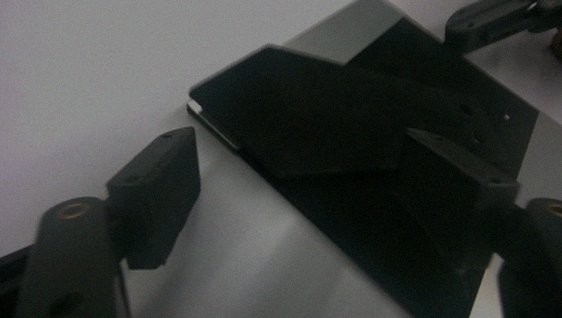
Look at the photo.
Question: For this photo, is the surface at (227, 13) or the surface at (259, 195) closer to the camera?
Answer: surface at (259, 195)

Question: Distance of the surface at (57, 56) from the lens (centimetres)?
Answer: 12.0

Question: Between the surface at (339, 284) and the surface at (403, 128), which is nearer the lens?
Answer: surface at (339, 284)

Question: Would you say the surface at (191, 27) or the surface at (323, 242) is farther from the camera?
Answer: surface at (191, 27)

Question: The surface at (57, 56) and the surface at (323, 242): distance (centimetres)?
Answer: 13.4

